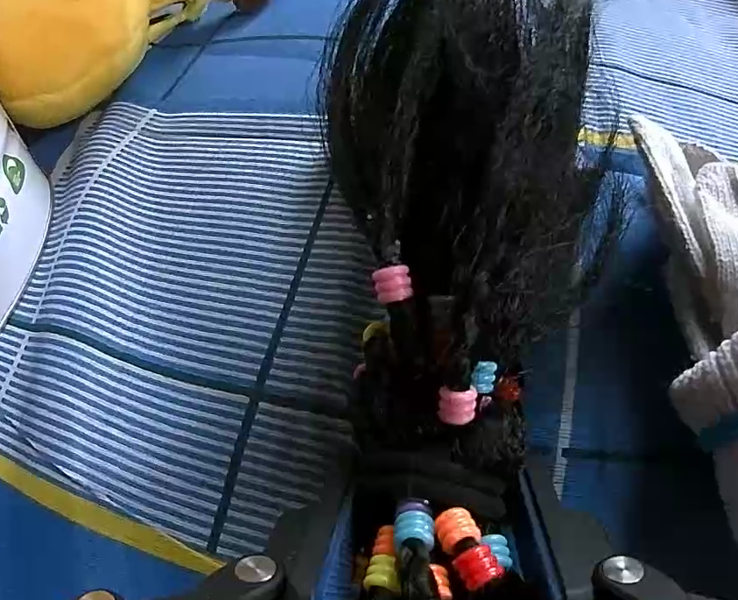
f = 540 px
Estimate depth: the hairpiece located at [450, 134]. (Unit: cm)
I'd estimate 9 centimeters.
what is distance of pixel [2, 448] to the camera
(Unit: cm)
Looks like 14 centimeters.
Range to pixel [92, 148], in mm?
Close to 200 millimeters.
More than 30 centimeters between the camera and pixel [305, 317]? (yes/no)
No
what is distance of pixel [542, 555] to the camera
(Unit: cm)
Around 8 centimeters.
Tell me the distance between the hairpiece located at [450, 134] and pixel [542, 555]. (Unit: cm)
About 7 centimeters apart.
